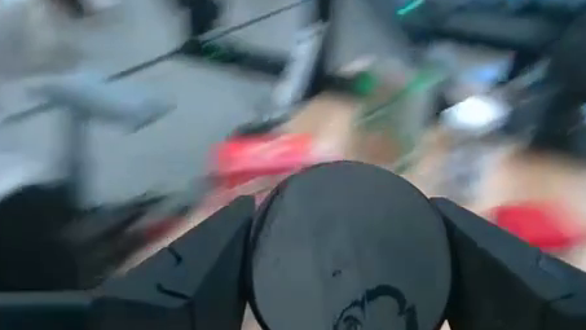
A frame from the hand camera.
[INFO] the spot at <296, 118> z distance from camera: 0.608 metres.
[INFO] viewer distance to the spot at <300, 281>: 0.081 metres.
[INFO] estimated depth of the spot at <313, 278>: 0.081 metres.
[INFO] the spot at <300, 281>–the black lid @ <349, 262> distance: 0.010 metres.
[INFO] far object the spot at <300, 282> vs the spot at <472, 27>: The spot at <472, 27>.
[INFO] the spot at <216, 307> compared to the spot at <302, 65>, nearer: The spot at <216, 307>.
